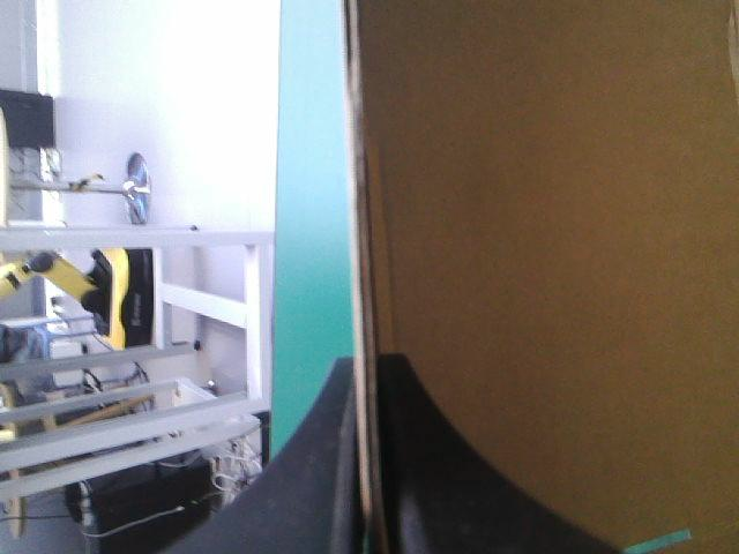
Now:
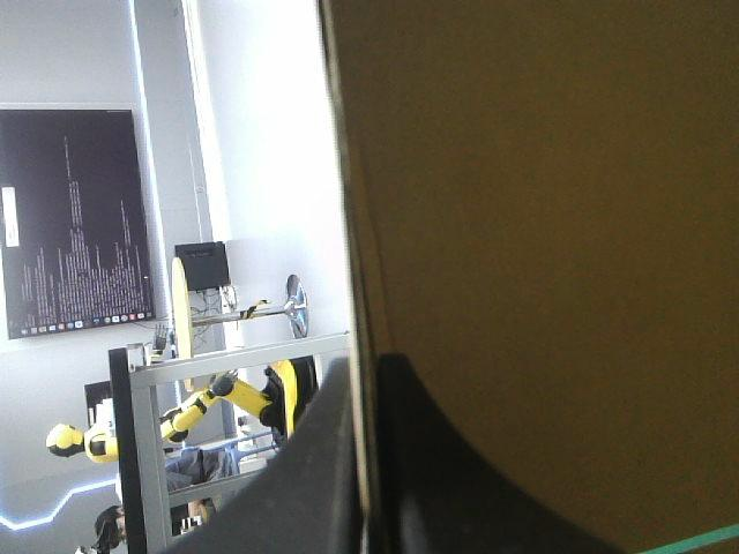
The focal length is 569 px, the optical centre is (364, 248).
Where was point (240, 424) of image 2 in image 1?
[53, 303]
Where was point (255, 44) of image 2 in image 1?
out of view
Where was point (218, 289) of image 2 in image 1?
[39, 150]
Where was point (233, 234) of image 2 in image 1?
[64, 91]
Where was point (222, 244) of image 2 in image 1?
[50, 99]
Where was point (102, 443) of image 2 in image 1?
out of view
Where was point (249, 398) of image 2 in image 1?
[72, 280]
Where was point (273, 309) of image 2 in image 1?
[109, 187]
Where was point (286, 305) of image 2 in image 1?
[126, 185]
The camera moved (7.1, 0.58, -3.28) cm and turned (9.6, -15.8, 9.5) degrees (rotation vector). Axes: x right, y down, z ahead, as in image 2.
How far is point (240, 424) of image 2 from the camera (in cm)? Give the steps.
In image 1: (53, 303)
Lens distortion: small
With the camera's turn undone = (53, 303) rotated by (-9.6, 15.8, -9.5) degrees = (246, 427)
Disparity in x = 246 − 240 = 6 px, too small to triangulate
Estimated depth ≈ 438.6 cm
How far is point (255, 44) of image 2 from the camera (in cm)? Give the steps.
In image 1: out of view, so can't triangulate
Estimated depth ≈ 349.1 cm
